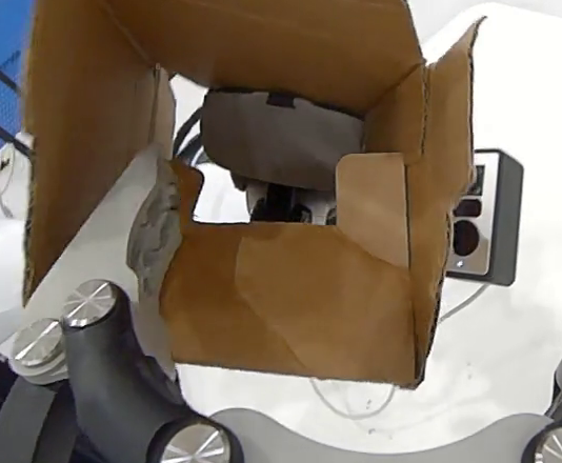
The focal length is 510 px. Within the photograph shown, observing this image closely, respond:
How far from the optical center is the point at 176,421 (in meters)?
0.076

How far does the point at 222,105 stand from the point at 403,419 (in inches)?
12.87

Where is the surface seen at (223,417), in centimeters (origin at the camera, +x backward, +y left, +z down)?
(-7.6, 0.8, 2.4)

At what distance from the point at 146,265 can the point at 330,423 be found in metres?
0.390

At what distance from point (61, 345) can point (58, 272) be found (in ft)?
0.051

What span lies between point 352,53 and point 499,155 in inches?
5.92

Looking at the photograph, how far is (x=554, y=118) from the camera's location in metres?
0.454

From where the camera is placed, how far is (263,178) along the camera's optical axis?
0.639 ft

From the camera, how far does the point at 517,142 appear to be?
1.551 ft

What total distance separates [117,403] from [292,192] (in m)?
0.134

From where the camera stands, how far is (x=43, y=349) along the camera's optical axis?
0.095 m

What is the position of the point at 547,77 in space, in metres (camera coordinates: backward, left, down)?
(-0.485, -0.276, -0.158)

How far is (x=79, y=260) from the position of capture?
0.352 ft

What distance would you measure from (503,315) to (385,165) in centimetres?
31.2

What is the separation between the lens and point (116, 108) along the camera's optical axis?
0.134 metres

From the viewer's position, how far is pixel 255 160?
189 mm

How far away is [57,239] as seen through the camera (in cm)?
11.8

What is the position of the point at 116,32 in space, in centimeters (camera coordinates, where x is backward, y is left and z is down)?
(-12.7, 4.1, -4.8)
